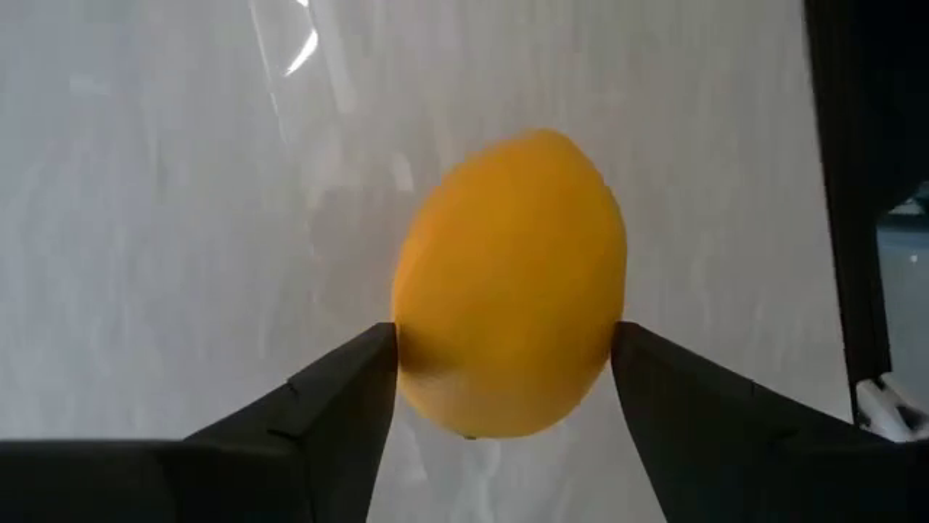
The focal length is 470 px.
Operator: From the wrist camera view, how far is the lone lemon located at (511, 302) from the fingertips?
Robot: 1.4 centimeters from the fingertips.
